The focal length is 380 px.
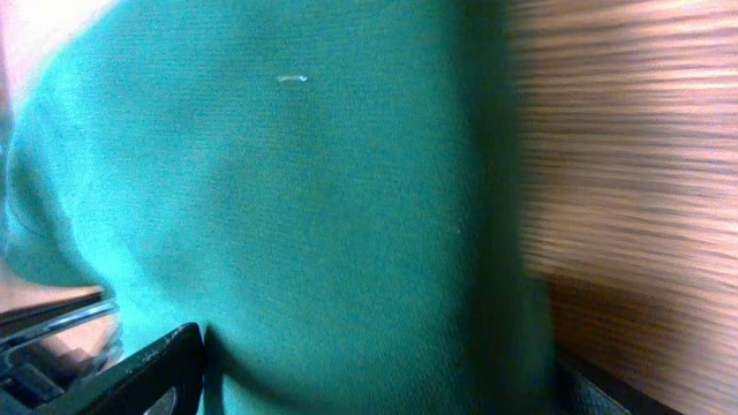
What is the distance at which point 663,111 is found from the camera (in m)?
0.074

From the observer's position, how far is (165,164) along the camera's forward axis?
13.1 cm

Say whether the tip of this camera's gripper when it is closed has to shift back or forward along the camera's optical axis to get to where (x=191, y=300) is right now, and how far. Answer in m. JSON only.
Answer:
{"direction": "forward", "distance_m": 0.026}

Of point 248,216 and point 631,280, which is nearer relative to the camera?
point 631,280

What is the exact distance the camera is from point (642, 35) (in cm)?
7.4

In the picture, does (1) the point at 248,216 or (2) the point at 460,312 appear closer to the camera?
(2) the point at 460,312

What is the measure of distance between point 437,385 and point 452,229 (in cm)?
3.8

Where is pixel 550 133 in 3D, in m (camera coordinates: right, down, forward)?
(0.043, -0.017, 0.087)

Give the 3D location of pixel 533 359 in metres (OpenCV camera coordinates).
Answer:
(0.037, 0.034, 0.083)

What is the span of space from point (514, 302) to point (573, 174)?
3.4 centimetres

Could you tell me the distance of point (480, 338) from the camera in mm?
90

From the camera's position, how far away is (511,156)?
0.302ft

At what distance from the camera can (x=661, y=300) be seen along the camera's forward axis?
0.078 m

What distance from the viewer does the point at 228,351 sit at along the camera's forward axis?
0.358ft

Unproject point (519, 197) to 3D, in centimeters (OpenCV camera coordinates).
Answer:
(3.8, -0.2, 9.2)

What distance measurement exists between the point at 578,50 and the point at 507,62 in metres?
0.015

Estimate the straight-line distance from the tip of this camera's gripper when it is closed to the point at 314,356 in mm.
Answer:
16

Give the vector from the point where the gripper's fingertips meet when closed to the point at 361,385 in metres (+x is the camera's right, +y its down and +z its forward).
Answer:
(-0.001, 0.011, 0.000)

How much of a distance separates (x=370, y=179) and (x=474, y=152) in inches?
1.07

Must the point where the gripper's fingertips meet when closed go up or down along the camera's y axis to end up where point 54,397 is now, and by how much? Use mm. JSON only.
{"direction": "down", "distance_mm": 65}

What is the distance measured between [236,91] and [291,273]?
0.192ft

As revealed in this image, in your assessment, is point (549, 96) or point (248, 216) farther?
point (248, 216)

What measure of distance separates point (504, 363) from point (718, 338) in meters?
0.042

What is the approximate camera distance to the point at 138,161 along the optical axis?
0.137 m

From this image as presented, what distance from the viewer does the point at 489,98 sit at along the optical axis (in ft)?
0.297
